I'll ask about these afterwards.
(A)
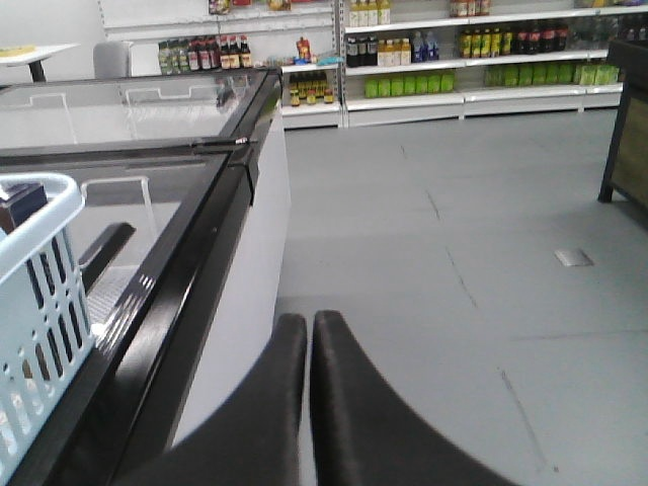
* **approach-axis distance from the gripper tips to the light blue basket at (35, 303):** 20 cm
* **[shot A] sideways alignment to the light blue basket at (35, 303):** left: 18 cm
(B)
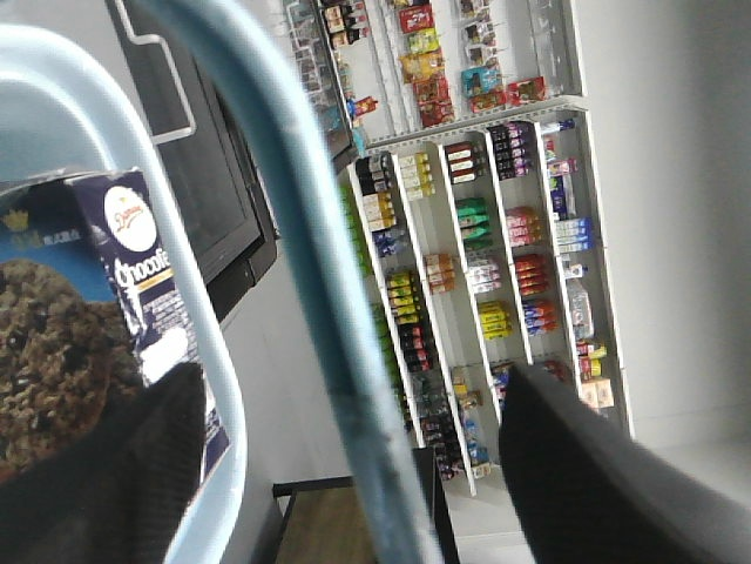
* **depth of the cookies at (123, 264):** 19 cm
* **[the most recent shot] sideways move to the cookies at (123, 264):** left: 8 cm
